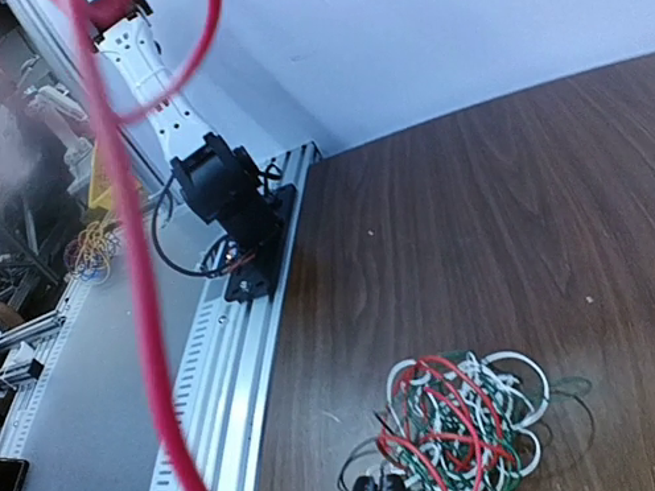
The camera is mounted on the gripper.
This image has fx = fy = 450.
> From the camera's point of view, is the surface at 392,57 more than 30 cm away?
Yes
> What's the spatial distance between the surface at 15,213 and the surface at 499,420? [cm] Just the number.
370.7
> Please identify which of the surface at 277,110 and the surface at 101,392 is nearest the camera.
surface at 101,392
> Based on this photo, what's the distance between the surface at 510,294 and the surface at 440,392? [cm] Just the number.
12.0
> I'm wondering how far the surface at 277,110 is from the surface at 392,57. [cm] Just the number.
19.5
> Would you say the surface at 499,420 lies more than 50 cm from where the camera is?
No
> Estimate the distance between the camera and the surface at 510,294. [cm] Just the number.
34.4
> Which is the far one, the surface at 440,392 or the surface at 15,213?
surface at 15,213
